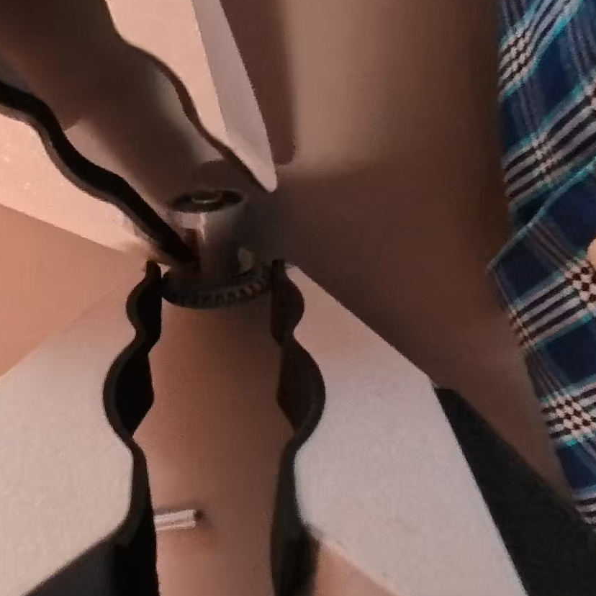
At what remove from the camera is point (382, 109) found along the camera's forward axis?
161 mm

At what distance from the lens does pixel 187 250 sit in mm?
138

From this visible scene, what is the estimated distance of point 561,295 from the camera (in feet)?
0.397

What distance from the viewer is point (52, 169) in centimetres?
11.5

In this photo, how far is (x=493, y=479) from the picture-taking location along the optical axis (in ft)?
0.265

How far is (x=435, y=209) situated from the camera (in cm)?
15.9

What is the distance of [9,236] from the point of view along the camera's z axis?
165 millimetres

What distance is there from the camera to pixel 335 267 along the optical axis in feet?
0.522

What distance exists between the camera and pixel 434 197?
15.9 centimetres
